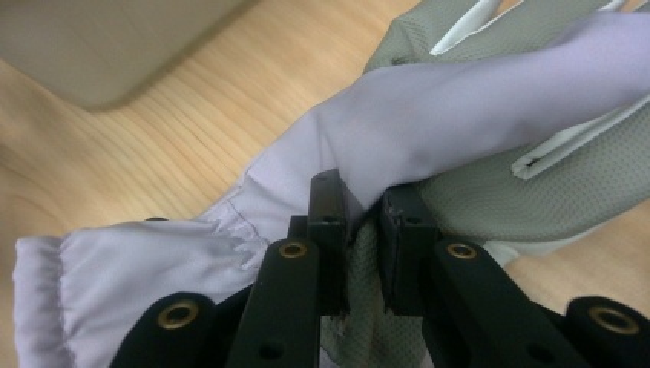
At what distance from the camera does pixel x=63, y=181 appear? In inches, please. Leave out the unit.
6.8
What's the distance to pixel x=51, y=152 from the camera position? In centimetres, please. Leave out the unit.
17.9
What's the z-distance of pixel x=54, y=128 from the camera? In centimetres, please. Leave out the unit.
18.5
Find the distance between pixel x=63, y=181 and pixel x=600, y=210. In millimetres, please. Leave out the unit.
226
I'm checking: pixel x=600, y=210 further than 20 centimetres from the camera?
No.
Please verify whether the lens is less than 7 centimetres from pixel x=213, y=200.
No.
